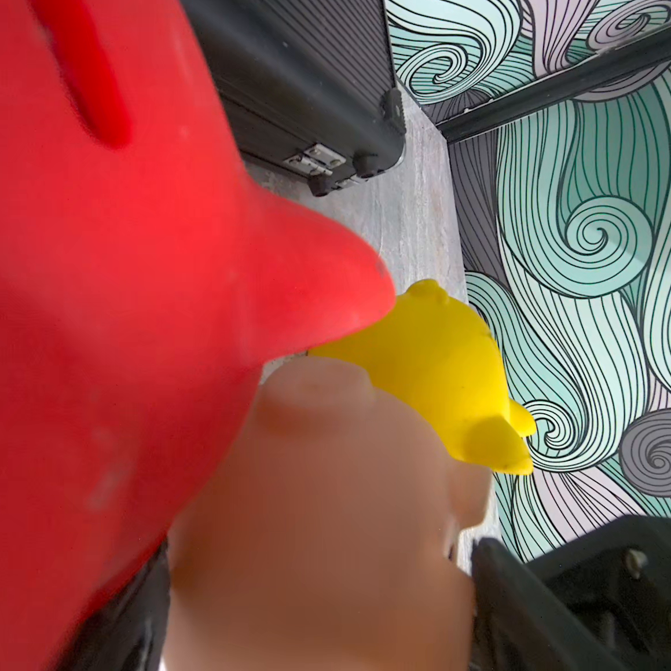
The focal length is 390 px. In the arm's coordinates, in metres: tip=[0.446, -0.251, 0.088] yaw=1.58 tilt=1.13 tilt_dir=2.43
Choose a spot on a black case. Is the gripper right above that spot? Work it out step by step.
Black case: pixel (294, 35)
Going straight down, the gripper lands at: (315, 551)
Error right in the image ≈ 0.006 m, after correcting for the viewing angle (in raw pixels, the point is left of the landing spot)
Error up in the image ≈ 0.170 m
Image right, in the arm's axes = (cos(yaw), sin(yaw)) = (cos(1.58), sin(1.58)) = (-0.009, 1.000)
Image up, in the arm's axes = (-sin(yaw), cos(yaw)) = (-1.000, -0.009)
Move = error right × image right + error up × image up = 0.006 × (-0.009, 1.000) + 0.170 × (-1.000, -0.009) = (-0.170, 0.004) m
Target = tip + move = (0.446, -0.251) + (-0.170, 0.004) = (0.276, -0.247) m
Distance to move = √((-0.170)² + 0.004²) = 0.170 m
Lined up (within 0.02 m)? 0.170 ≥ 0.02, so no
